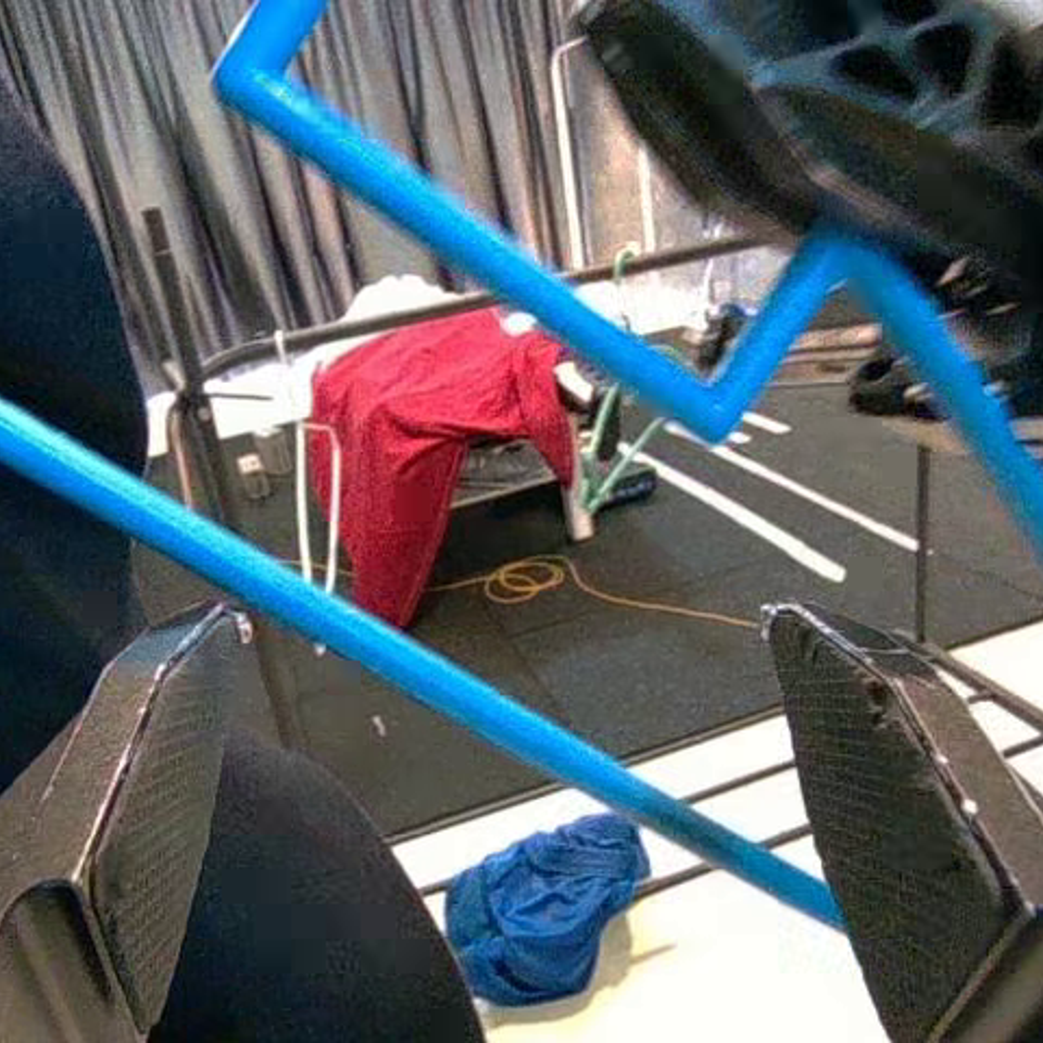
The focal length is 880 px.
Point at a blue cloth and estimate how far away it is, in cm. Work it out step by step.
Position in the image: (529, 913)
Edge pixels: (527, 840), (581, 989)
Apparent size = sqrt((581 - 527)**2 + (989 - 840)**2) = 158 px
Real size ~ 16.7 cm
Distance from the camera = focal length * real size / apparent size = 880 * 16.7 / 158 = 93.0 cm
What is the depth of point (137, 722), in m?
0.08
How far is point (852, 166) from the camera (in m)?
0.10
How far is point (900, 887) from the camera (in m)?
0.08
